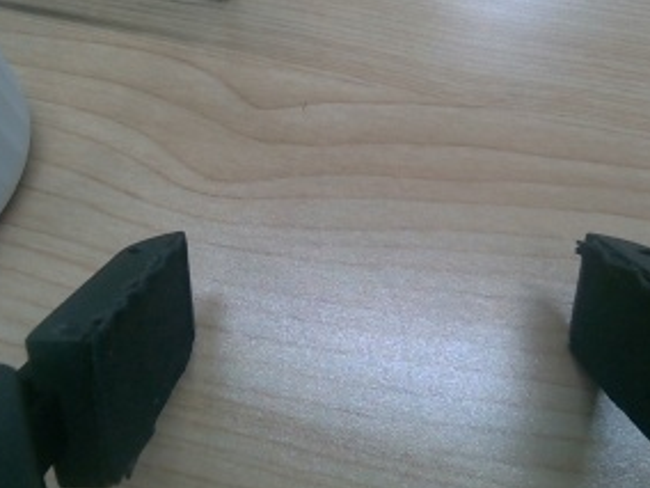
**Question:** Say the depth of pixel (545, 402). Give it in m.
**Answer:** 0.097 m

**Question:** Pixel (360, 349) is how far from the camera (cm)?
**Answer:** 10.3 cm

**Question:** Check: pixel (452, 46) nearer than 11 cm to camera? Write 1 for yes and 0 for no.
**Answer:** 0

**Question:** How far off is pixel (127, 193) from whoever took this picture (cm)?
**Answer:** 12.2 cm

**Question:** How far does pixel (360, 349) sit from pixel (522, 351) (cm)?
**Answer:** 3.4 cm

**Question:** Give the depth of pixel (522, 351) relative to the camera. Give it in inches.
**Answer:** 4.0 in

